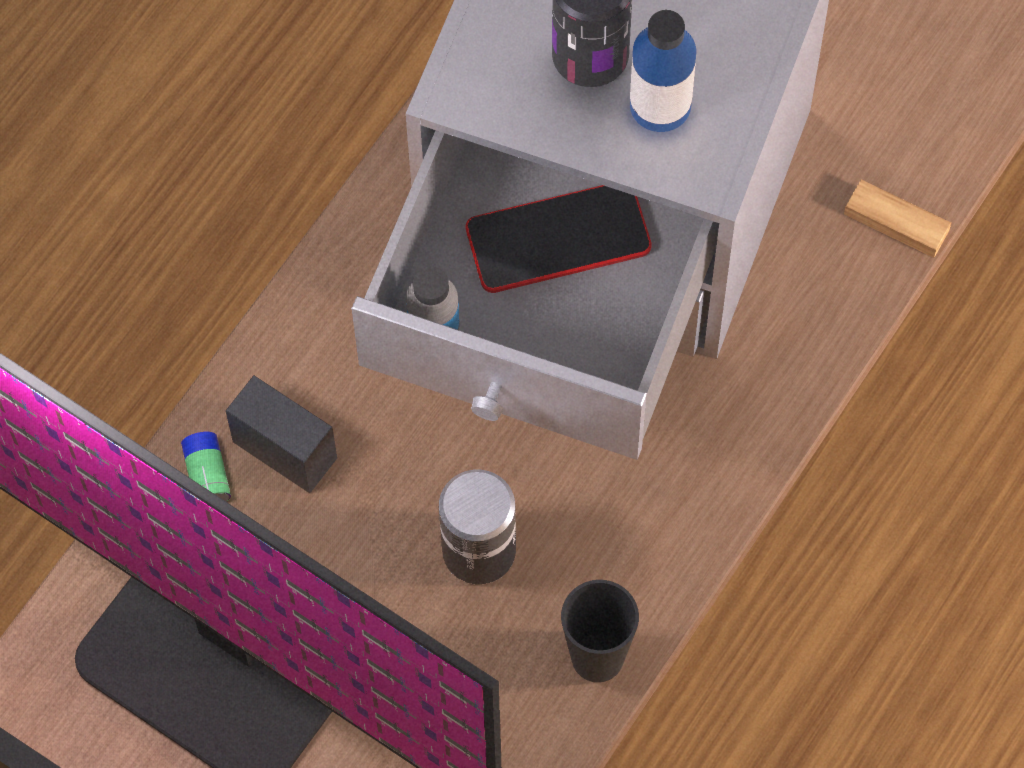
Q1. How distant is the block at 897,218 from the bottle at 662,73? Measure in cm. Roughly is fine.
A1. A straight line from the bottle at 662,73 to the block at 897,218 would be 44 cm long.

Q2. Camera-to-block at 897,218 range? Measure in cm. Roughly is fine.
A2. The depth of the block at 897,218 is 299 cm.

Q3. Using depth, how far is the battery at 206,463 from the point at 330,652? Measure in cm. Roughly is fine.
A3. The estimated distance from the point at 330,652 to the battery at 206,463 is 38 cm.

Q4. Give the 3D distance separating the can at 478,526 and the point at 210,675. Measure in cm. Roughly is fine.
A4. Between the can at 478,526 and the point at 210,675, the distance is 28 cm.

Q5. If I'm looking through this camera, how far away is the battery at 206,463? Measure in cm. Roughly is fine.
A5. The z-distance from the camera to the battery at 206,463 is 289 cm.

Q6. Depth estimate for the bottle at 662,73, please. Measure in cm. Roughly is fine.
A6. The range from the camera to the bottle at 662,73 is 263 cm.

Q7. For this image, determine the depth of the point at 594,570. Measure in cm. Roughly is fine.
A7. The range from the camera to the point at 594,570 is 288 cm.

